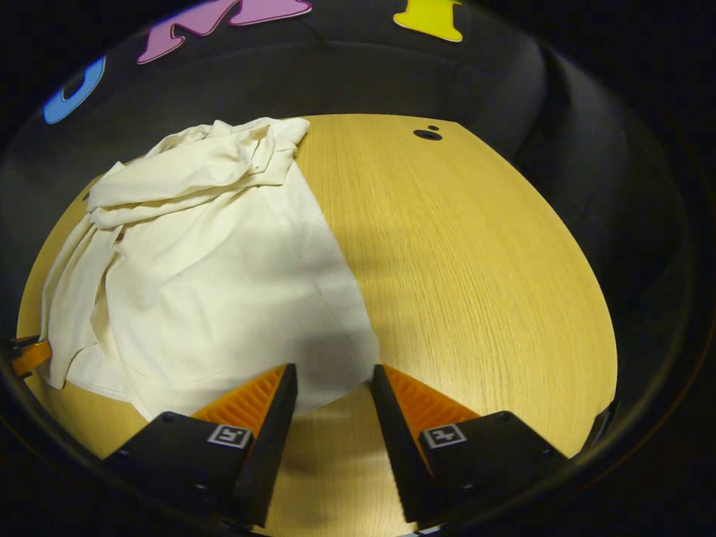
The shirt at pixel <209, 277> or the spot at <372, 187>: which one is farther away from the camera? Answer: The spot at <372, 187>
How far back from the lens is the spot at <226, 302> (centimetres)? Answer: About 15.1 cm
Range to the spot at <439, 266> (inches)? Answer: About 7.5 in
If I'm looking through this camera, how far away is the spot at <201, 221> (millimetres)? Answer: About 196 mm
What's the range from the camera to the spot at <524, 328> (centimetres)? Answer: About 15.9 cm
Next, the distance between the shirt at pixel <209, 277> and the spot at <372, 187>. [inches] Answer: About 7.7 in
